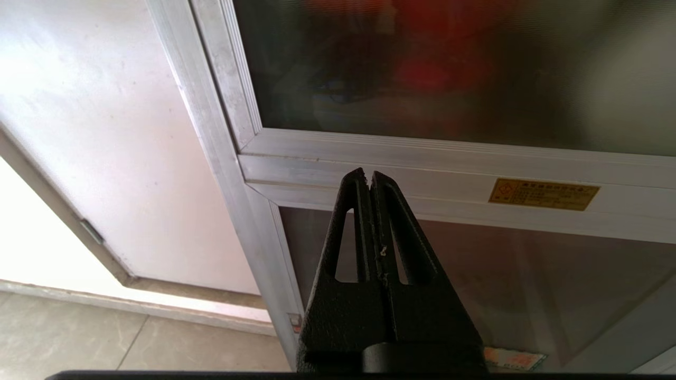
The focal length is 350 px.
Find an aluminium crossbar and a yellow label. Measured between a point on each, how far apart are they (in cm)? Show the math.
Aluminium crossbar: pixel (449, 169), depth ≈ 33.0 cm
Yellow label: pixel (544, 193), depth ≈ 32.9 cm
Gap in the image plane ≈ 9.5 cm
Depth gap = 33.0 - 32.9 = 0.1 cm
Straight-line distance = √(gap in the image plane² + depth gap²) = √(9.5² + 0.1²) = 9.5 cm
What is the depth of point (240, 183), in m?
0.39
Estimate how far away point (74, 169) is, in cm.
79.5
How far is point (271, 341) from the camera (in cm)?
116.8
